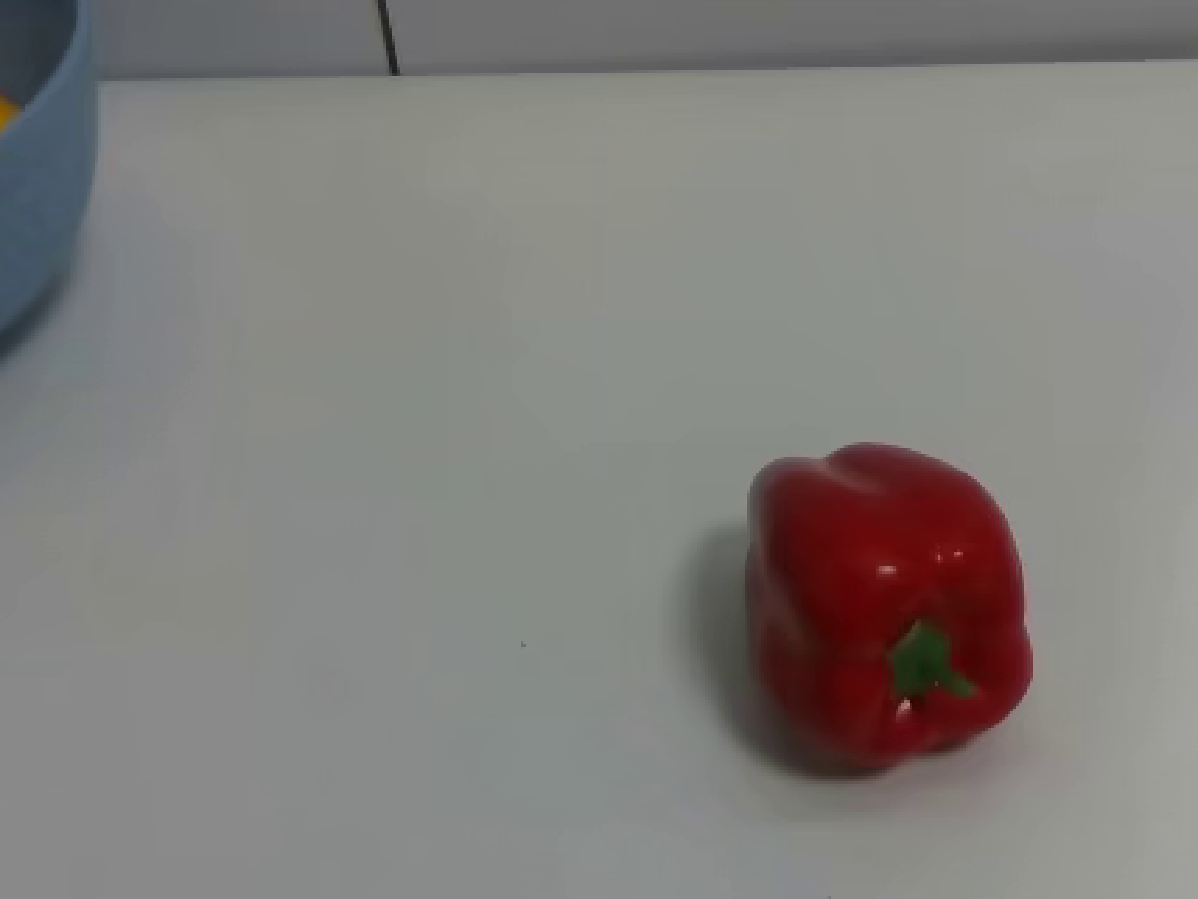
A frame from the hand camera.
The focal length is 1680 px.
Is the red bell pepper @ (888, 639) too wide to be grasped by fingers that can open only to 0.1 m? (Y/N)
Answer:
N.
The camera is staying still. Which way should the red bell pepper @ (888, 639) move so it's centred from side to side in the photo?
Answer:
Left.
